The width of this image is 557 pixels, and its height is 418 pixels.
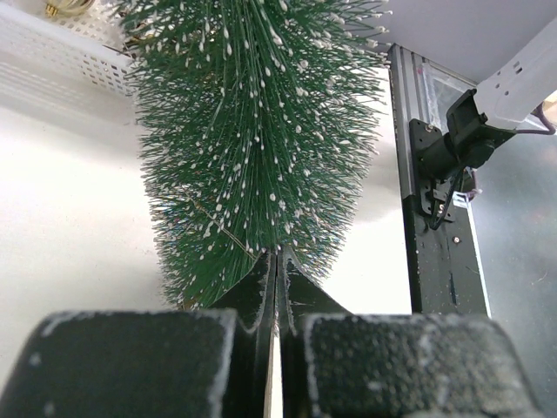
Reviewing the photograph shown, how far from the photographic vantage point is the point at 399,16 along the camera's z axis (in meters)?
0.67

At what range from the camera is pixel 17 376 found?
0.03 meters

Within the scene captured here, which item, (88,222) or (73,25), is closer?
(88,222)

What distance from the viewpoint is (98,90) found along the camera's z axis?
1.353 feet

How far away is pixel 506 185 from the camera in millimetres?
660

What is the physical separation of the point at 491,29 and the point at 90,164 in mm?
762

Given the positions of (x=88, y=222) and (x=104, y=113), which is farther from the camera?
(x=104, y=113)

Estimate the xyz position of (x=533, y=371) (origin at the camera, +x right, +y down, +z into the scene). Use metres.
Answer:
(0.371, 0.239, 0.487)

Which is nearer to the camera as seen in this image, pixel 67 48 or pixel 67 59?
pixel 67 48

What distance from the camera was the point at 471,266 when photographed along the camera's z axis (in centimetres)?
52.3

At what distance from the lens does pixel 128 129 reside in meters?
0.41

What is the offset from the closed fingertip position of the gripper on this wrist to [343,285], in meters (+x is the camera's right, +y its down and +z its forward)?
(0.083, 0.080, 0.284)

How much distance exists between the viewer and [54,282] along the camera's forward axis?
0.32m

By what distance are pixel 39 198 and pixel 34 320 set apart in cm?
12.1

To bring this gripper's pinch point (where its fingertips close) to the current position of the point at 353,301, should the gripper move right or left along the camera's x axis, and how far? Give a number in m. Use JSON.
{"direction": "right", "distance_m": 0.095}

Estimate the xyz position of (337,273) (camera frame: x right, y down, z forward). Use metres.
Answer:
(0.074, 0.084, 0.437)

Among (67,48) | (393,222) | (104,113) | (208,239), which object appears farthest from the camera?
(393,222)

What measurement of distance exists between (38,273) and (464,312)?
522 millimetres

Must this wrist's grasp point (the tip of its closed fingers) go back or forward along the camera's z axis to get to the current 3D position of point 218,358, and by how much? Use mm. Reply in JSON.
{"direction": "back", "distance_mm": 116}

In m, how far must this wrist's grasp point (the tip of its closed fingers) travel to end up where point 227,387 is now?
0.11

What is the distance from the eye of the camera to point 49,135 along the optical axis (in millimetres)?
372

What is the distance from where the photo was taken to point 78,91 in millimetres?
405

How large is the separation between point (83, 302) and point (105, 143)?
18.2 centimetres

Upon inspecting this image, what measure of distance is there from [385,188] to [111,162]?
1.269 ft

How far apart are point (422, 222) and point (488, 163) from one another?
0.870ft

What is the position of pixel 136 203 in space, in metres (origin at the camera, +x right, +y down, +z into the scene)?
(-0.159, -0.006, 0.375)

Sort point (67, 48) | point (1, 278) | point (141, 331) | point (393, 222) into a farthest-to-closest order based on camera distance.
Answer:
point (393, 222) > point (67, 48) > point (1, 278) > point (141, 331)
